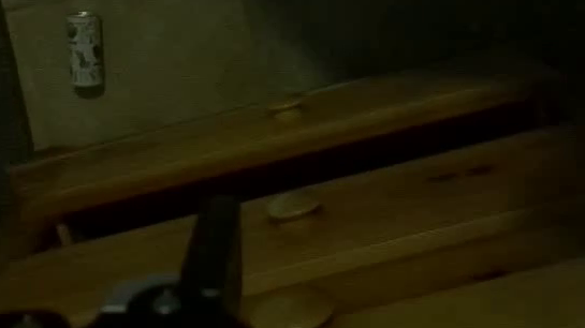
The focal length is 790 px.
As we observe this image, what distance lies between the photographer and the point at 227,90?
1055 mm

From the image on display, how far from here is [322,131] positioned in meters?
0.747

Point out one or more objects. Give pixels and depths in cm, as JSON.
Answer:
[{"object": "can", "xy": [85, 51], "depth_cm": 101.5}]

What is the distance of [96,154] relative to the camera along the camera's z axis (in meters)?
0.872

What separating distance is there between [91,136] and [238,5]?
0.873 feet

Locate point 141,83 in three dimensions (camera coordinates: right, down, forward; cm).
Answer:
(-20.2, -10.9, 105.1)

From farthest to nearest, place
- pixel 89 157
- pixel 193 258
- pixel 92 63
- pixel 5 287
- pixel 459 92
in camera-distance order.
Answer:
1. pixel 92 63
2. pixel 89 157
3. pixel 459 92
4. pixel 5 287
5. pixel 193 258

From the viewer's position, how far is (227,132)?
81.3cm

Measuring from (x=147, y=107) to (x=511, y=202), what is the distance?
0.631 meters

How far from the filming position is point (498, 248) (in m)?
0.446

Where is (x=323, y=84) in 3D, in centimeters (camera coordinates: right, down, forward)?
(4.2, -10.8, 105.3)

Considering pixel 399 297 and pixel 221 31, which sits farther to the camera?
pixel 221 31

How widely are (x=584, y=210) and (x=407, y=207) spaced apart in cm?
13.7

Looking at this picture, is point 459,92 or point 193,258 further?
point 459,92

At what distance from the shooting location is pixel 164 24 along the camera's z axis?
103.3 cm

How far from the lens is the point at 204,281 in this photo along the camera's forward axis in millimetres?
128

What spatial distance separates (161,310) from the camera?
116 millimetres

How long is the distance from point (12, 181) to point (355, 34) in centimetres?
47.8
